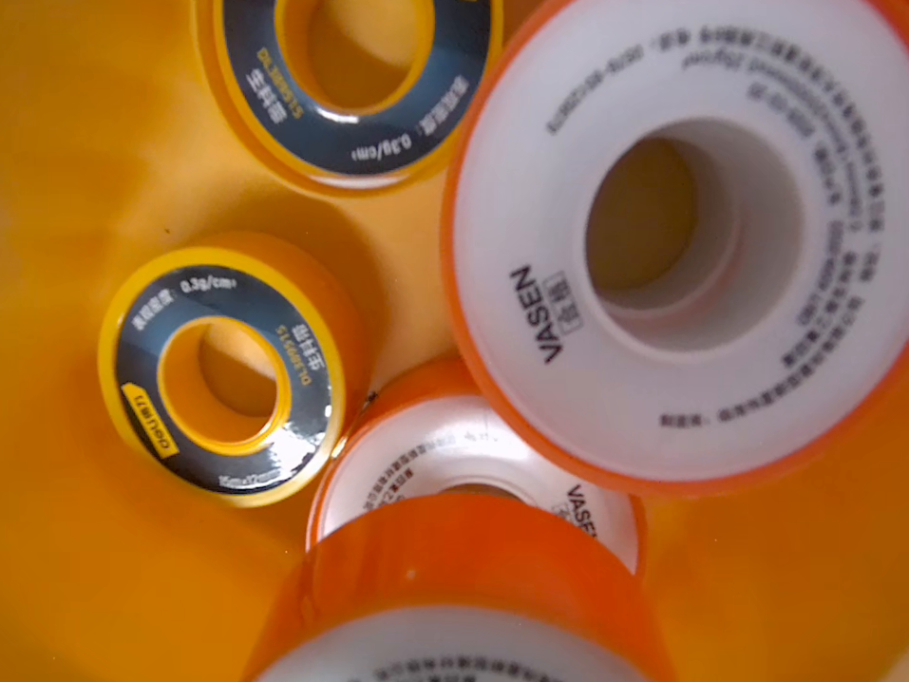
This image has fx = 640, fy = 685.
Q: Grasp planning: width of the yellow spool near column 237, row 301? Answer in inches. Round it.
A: 2 inches
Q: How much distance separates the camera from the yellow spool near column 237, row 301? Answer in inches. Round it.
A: 5 inches
